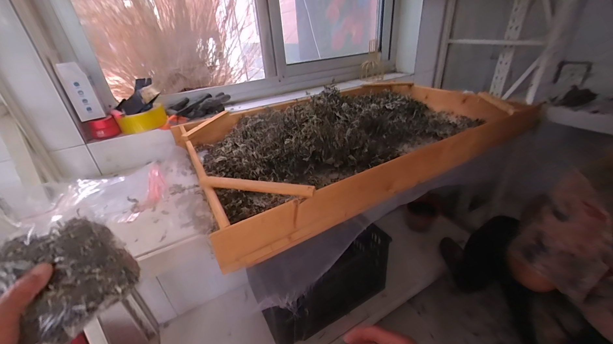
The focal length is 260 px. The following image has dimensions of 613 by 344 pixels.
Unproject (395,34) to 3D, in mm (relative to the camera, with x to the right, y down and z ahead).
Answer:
(403, -627, 1174)

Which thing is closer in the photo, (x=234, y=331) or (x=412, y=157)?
(x=412, y=157)

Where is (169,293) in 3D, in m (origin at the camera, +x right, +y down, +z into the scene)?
(-0.531, 0.472, 1.001)

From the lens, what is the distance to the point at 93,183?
62.2cm

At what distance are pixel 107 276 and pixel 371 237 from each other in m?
0.92

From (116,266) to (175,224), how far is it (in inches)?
7.40

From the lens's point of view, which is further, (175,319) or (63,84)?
(175,319)

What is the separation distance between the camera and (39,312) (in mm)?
258

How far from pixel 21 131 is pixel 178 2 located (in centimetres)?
63.6

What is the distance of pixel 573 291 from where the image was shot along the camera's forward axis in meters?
0.46

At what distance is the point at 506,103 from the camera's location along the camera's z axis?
2.370 feet

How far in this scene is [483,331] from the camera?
1.15 m

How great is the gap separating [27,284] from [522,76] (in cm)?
145.0

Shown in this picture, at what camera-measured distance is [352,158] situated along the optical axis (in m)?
0.59

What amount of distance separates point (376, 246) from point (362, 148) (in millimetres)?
575

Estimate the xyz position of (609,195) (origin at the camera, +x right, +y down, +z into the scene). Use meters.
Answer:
(0.492, 0.038, 0.419)

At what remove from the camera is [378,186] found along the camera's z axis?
0.48 metres

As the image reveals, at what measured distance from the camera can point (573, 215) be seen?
0.46 metres

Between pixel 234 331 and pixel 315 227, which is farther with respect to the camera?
pixel 234 331

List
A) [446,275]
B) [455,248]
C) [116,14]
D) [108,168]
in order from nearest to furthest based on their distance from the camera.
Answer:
[108,168] → [116,14] → [455,248] → [446,275]

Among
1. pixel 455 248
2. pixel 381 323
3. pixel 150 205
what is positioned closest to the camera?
pixel 150 205

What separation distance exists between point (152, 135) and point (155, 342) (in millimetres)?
786

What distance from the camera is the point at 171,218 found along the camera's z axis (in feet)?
1.66
